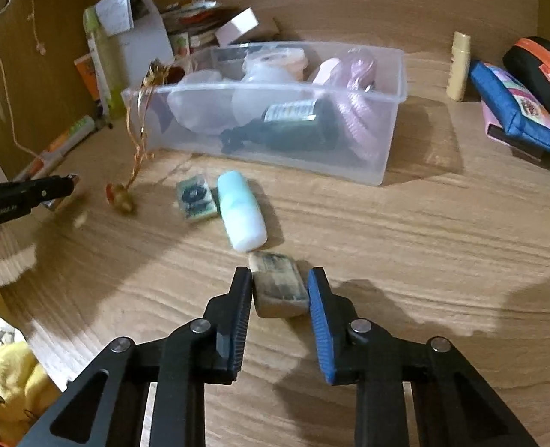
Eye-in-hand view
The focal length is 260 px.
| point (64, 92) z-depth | 0.330 meters |
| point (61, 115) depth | 0.340 meters |
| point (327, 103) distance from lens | 0.153 meters |
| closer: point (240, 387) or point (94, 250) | Point (240, 387) |
